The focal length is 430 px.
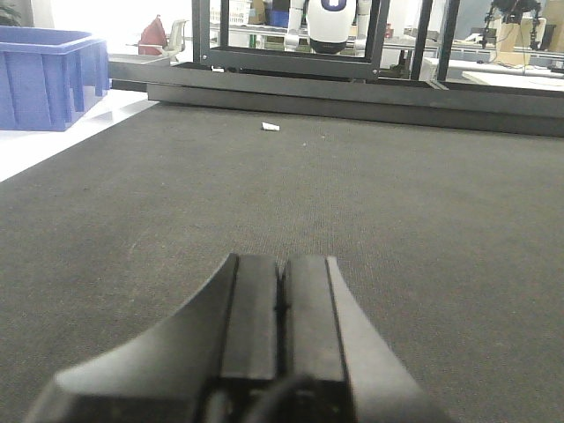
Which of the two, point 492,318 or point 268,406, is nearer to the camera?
point 268,406

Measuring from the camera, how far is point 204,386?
0.227 feet

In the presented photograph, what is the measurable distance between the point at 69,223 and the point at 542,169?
0.715m

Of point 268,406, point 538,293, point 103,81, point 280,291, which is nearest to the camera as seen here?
point 268,406

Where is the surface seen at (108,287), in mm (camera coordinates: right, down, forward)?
(-131, 77, 352)

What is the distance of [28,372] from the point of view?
0.266 meters

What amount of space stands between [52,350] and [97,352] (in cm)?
2.9

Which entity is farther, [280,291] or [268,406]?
[280,291]

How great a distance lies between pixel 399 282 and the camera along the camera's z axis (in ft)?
1.269

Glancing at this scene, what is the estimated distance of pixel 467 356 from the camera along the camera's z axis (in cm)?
30.6

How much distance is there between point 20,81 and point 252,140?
1.440 feet

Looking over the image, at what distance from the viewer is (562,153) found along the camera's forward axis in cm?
82.0

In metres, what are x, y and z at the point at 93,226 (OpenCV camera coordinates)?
(-0.181, 0.035, 0.447)

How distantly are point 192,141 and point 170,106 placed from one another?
29.8cm

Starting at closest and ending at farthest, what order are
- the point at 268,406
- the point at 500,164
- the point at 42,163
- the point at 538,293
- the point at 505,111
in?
the point at 268,406 < the point at 538,293 < the point at 42,163 < the point at 500,164 < the point at 505,111

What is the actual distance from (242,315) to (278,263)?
315 mm

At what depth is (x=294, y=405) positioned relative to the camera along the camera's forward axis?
6.1 cm

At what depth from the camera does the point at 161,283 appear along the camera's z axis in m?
0.362

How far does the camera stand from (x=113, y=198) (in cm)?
51.5

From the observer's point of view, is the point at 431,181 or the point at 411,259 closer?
the point at 411,259

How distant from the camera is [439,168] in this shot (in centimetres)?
69.6

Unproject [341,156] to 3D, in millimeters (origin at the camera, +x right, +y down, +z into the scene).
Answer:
(116, -60, 722)

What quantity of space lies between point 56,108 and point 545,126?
99.2 centimetres
